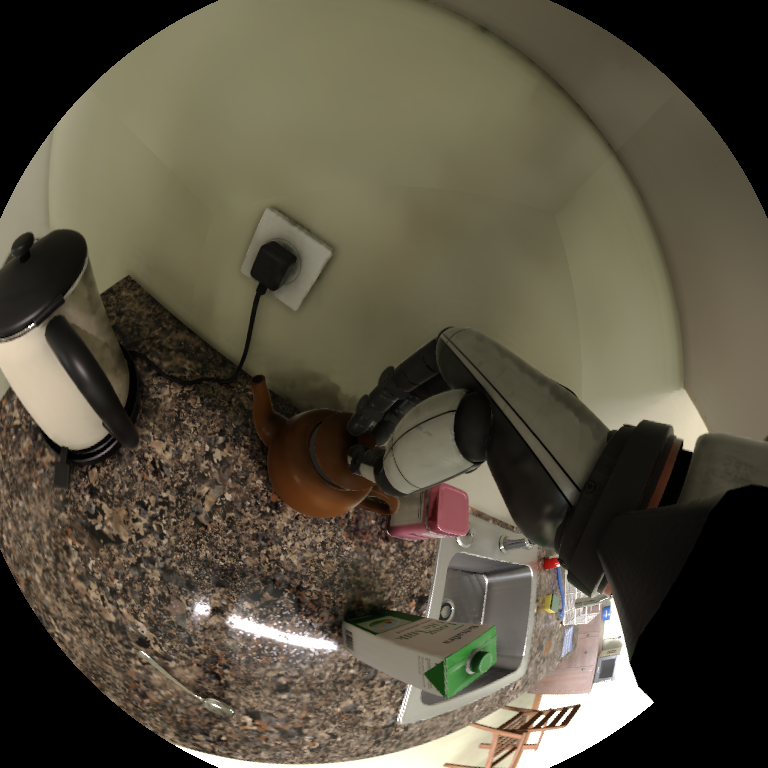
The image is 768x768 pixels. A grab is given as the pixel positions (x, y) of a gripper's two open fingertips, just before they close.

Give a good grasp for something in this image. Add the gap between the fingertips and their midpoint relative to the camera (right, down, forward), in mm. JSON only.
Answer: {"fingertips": [[208, 712], [225, 695]], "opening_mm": 48, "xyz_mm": [-205, 392, 61]}

